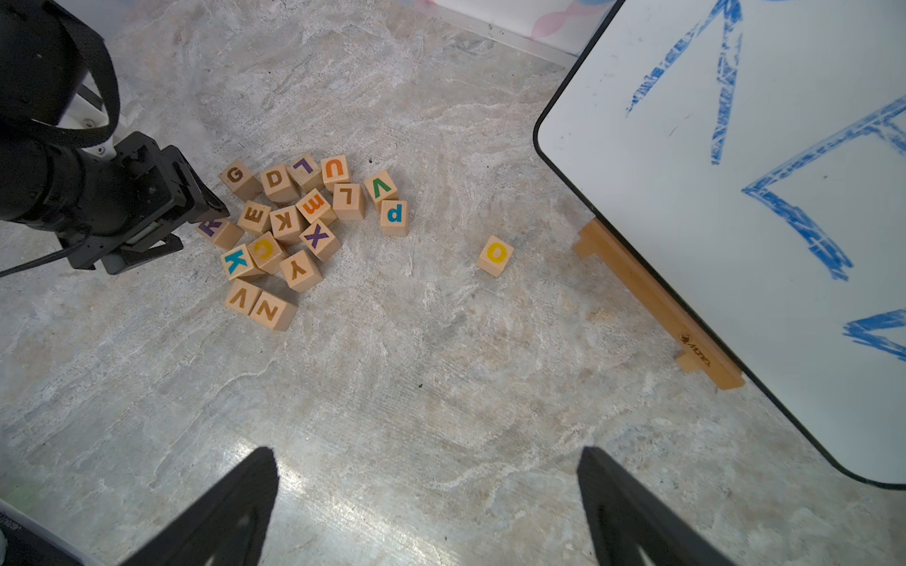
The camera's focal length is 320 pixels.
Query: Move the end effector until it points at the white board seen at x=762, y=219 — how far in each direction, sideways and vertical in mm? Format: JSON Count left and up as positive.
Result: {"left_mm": -252, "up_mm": 20}
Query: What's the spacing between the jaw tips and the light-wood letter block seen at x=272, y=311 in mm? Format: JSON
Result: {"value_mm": 293}
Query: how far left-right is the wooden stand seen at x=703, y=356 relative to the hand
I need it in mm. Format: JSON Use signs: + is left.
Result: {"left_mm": -253}
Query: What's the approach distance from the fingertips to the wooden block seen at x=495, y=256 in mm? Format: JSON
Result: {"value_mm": 259}
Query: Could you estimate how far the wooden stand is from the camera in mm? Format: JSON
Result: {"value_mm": 298}
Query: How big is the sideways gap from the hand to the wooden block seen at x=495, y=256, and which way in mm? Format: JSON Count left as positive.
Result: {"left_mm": -65}
